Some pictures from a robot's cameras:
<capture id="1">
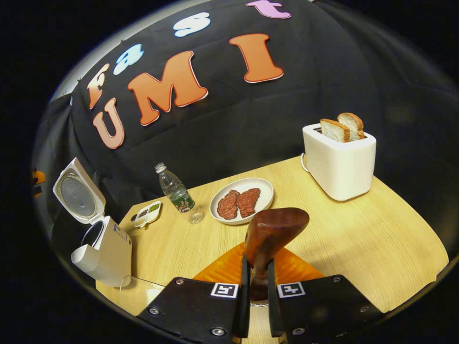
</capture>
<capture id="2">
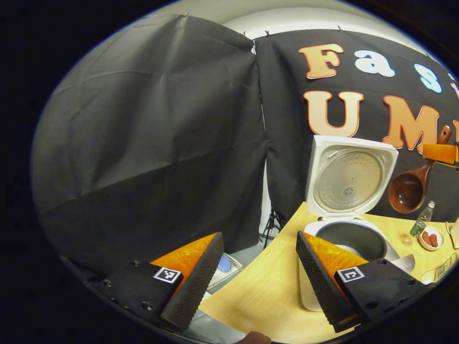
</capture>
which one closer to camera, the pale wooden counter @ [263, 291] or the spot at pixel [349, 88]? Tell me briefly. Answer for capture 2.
The pale wooden counter @ [263, 291] is nearer the lens.
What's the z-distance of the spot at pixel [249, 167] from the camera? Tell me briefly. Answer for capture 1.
Roughly 67.8 cm from the viewpoint.
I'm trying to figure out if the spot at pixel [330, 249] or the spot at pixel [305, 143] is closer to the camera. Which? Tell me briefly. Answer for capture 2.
the spot at pixel [330, 249]
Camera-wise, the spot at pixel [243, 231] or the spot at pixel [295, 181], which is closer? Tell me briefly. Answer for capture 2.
The spot at pixel [295, 181] is closer to the camera.
